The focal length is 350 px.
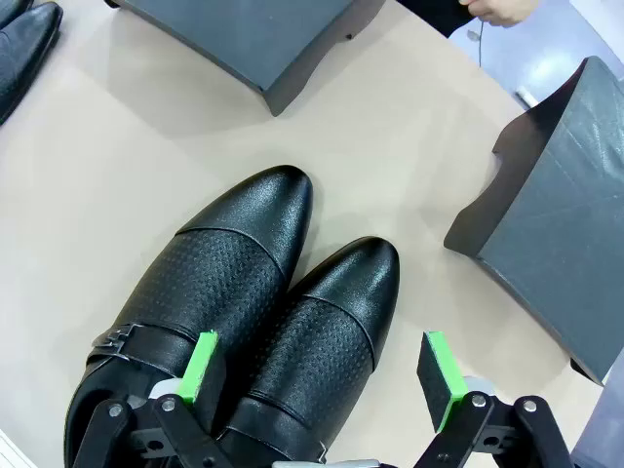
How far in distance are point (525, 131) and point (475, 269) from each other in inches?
5.12

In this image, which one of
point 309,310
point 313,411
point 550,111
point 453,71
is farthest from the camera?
point 453,71

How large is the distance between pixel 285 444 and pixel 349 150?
0.216 meters

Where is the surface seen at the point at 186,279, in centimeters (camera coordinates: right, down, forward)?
(-7.0, 2.2, 18.9)

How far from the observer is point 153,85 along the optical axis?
0.260 meters

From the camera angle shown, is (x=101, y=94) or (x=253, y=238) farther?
(x=101, y=94)

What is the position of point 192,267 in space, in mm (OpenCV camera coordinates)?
(-68, 15, 193)

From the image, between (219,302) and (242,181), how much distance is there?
0.089 metres

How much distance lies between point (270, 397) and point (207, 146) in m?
0.188

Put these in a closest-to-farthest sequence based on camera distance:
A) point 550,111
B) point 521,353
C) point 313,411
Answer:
point 313,411
point 550,111
point 521,353

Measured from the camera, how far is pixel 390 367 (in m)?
0.258

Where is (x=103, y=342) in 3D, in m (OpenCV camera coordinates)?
(-0.114, 0.056, 0.164)

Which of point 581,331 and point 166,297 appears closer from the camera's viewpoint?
point 166,297

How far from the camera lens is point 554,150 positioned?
21.4cm

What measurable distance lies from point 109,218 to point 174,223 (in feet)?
0.176

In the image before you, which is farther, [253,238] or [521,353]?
[521,353]

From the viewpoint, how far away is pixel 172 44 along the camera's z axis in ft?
0.877

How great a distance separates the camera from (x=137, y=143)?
25.1cm

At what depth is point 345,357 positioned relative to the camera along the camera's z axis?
199 mm

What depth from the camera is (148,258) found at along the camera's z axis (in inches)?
9.49

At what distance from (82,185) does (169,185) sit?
7.6cm

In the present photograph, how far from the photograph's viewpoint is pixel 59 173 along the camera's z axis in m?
0.237

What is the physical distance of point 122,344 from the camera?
0.529 feet
